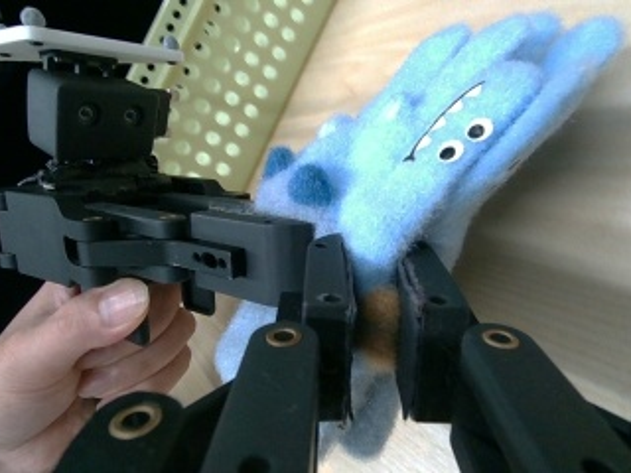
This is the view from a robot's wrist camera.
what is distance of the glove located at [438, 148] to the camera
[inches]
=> 3 in.
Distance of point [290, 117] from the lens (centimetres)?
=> 30 cm.
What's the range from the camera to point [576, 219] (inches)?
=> 5 in.
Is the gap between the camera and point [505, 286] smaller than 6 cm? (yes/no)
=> No.
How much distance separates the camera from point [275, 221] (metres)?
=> 0.10 m.
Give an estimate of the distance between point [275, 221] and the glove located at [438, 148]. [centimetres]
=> 4 cm.
